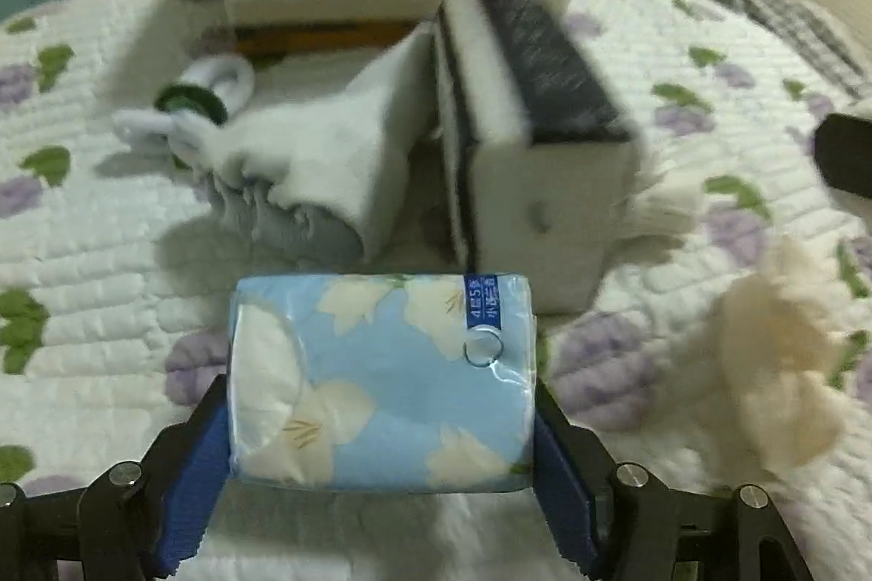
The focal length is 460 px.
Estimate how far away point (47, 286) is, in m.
0.164
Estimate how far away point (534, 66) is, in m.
0.118
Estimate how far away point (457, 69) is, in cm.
13.1
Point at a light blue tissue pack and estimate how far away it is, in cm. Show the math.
Location: (394, 384)
Edge pixels: (381, 275), (381, 491)
Span in the image = 491 - 275 = 216 px
True span ≈ 5.0 cm
Depth = focal length × true span / span in the image = 460 × 5.0 / 216 = 10.6 cm
